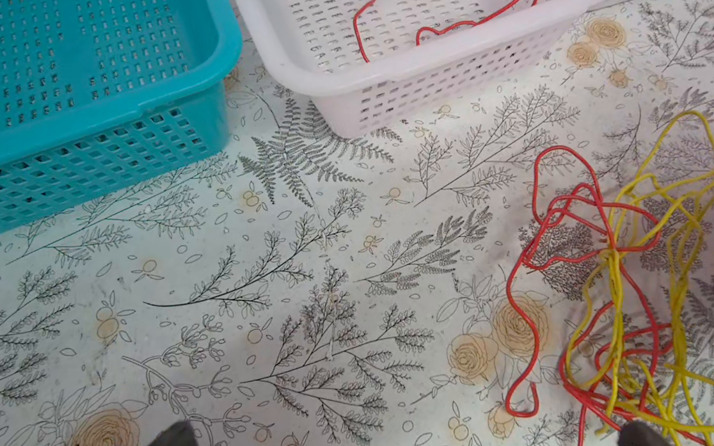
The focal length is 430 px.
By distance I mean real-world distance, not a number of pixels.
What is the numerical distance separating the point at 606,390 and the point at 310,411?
0.186 meters

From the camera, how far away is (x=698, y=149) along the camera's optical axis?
323mm

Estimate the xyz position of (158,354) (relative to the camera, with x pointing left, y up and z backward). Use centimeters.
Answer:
(12.2, -7.6, -29.5)

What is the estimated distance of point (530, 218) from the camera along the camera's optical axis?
31.0 cm

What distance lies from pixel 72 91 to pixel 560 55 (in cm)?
42.2

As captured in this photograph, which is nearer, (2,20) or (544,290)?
(544,290)

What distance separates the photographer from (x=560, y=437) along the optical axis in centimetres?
25.3

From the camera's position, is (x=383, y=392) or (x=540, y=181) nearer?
(x=383, y=392)

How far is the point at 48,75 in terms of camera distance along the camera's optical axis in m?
0.391

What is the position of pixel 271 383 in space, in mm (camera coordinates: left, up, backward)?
(50, -92, -282)

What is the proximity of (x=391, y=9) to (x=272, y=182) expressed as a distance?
0.196 m

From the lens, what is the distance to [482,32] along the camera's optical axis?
0.810 ft

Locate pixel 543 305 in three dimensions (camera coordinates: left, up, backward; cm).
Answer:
(-12.9, -5.3, -28.5)

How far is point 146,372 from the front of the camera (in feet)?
0.954

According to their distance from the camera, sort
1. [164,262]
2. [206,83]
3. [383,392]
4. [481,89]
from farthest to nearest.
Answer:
[481,89] > [164,262] > [383,392] > [206,83]

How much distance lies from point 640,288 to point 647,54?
0.222 metres

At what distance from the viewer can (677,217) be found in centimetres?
30.1

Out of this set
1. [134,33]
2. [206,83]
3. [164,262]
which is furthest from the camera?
[134,33]

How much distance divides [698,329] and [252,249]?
0.313m

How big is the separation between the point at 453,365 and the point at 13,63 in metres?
0.428

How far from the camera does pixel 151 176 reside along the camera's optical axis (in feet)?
1.115

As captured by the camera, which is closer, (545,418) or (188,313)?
(545,418)

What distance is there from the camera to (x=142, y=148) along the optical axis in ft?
0.978
